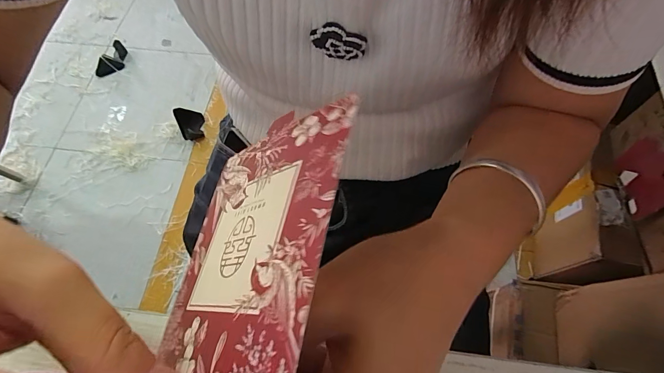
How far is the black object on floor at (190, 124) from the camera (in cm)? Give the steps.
Edge pixels: (188, 109), (188, 140)
True size ≈ 10.0 cm
Apparent size = 140 - 109 = 31 px
Focal length ≈ 340 px
Distance from the camera = focal length * true size / apparent size = 340 * 10.0 / 31 = 109.7 cm
